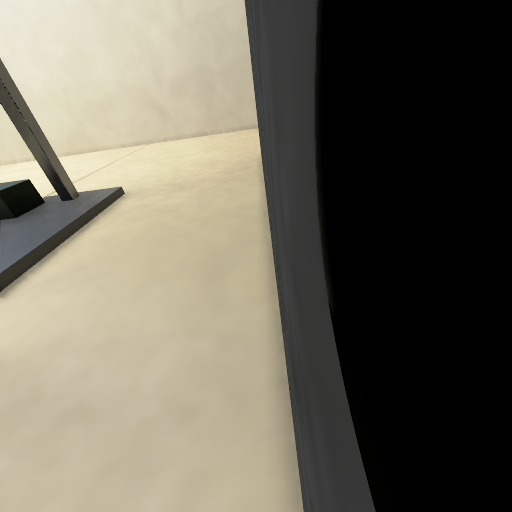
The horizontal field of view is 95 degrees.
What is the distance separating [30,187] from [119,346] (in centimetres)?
117.0

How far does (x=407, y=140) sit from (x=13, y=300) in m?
0.882

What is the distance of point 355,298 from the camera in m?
0.311

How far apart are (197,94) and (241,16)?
2.653 ft

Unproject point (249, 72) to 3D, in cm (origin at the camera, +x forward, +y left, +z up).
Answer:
(252.3, 7.0, 197.3)

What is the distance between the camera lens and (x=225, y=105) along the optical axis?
2692 mm

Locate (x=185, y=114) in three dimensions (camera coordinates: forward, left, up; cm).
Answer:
(274.0, 82.3, 165.2)

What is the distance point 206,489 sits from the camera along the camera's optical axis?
0.267 m

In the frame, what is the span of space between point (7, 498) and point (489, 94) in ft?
1.877

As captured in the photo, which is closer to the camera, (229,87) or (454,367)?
(454,367)

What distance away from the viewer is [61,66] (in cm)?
248.2

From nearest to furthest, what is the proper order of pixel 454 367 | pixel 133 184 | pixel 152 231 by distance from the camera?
pixel 454 367 → pixel 152 231 → pixel 133 184

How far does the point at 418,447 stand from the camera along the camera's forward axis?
0.196 m

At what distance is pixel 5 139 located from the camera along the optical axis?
113.19 inches

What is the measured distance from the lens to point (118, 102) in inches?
105.03

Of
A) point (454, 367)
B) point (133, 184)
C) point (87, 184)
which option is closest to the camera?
point (454, 367)

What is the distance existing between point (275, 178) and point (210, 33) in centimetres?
318.9

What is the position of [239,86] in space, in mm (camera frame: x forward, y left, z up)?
(2592, 182, 1872)

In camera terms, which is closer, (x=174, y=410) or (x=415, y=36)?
(x=415, y=36)

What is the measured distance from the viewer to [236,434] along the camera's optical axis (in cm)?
30.6

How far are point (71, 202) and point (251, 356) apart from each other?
122.4 centimetres

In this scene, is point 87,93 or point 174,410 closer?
point 174,410

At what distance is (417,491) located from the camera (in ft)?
0.673
